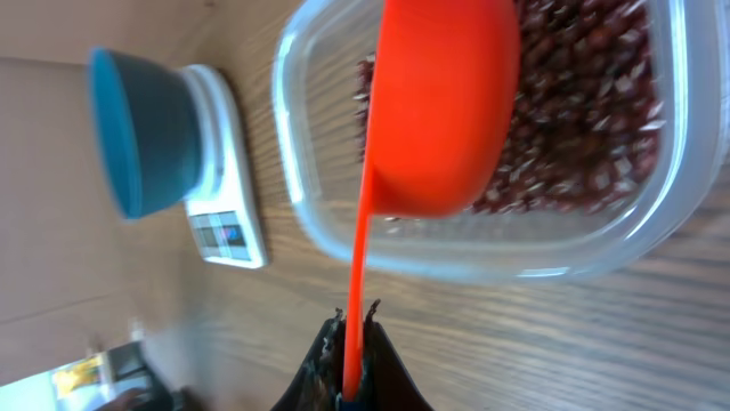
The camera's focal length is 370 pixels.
Q1. Distance from camera to the point at (x=216, y=368): does it exceed 10 inches? Answer yes or no.
A1. Yes.

Q2. Can you tell me which is farther away, the point at (x=646, y=281) or the point at (x=427, y=160)?
A2. The point at (x=646, y=281).

Q3. I need to know which is nearer the camera, the point at (x=678, y=355) or the point at (x=631, y=187).
A3. The point at (x=631, y=187).

Q4. Identify the one closer to the camera: the point at (x=493, y=368) or the point at (x=575, y=195).
A4. The point at (x=575, y=195).

